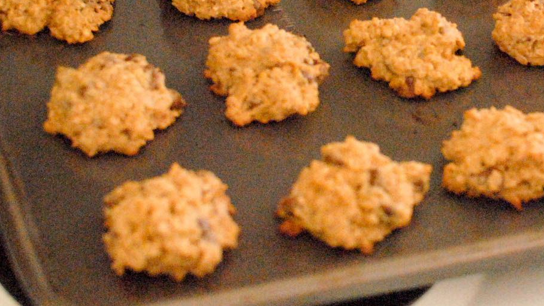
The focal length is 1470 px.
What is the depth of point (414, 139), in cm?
65.9
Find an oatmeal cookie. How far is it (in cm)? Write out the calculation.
Position in the image: (353, 196)
Opposite edges: (277, 214), (429, 178)
Size in pixels = sqrt((429 - 277)^2 + (214 - 178)^2) = 156 px
Real size ≈ 6.3 cm
Depth = focal length * real size / size in pixels = 1470 * 6.3 / 156 = 59.4 cm
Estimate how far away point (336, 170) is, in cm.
59.6
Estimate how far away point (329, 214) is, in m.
0.584
